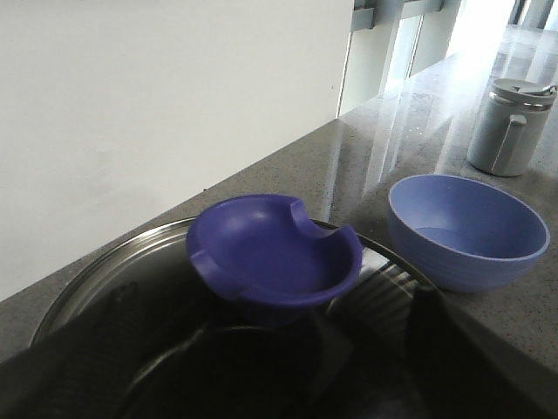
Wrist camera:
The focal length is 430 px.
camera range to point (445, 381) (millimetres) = 91
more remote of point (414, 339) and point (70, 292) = point (70, 292)
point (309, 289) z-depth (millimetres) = 150
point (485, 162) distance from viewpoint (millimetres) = 639
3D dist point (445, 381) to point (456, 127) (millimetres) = 783
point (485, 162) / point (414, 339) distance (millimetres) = 601
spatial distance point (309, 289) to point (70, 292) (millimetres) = 104
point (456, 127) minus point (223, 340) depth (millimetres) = 575
